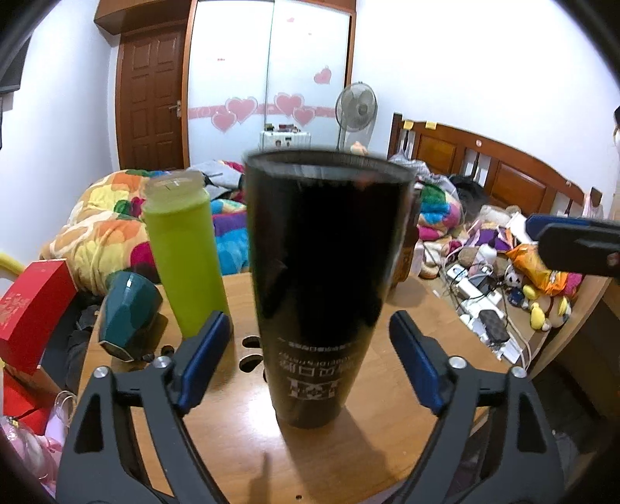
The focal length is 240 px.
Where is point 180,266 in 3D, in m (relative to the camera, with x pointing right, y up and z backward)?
(-0.109, -0.014, -0.179)

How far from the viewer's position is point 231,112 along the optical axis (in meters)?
1.769

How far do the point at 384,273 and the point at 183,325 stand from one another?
0.729 ft

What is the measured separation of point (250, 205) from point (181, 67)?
285.0cm

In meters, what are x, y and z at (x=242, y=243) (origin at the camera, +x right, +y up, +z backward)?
(-0.154, 0.016, -0.528)

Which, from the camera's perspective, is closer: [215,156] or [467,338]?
[467,338]

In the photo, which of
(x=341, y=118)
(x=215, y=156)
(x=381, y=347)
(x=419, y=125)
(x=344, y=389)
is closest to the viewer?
(x=344, y=389)

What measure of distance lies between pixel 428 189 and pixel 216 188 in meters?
0.734

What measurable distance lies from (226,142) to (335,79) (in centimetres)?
122.1

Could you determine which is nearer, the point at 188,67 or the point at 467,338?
the point at 467,338

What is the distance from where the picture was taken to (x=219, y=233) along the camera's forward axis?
525mm

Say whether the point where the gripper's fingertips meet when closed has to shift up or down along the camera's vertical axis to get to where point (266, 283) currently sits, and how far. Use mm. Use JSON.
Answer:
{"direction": "up", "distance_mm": 23}

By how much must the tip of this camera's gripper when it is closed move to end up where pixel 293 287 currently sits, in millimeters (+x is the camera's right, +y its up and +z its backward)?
(-5, 23, 53)

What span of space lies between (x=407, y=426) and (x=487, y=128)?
4.571 ft

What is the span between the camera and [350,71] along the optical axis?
6.094 feet

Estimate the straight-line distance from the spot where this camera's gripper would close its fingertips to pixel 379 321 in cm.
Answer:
19.2

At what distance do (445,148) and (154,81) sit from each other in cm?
280.1

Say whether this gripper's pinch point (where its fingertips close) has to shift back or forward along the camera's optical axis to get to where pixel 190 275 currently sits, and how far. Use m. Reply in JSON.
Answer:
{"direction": "forward", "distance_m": 0.056}

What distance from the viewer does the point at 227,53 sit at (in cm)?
143.6

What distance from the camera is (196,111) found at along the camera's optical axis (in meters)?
1.640

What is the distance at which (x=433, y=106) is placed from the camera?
3.921 ft

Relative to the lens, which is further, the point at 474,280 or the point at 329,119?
the point at 329,119

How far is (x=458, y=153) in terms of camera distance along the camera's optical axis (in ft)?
3.633

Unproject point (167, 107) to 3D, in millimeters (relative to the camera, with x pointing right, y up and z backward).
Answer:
(-1546, 1540, -1881)

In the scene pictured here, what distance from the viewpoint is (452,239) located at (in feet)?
2.567

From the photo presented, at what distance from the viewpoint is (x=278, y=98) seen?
1838mm

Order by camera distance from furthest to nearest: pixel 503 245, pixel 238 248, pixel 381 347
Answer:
pixel 503 245
pixel 238 248
pixel 381 347
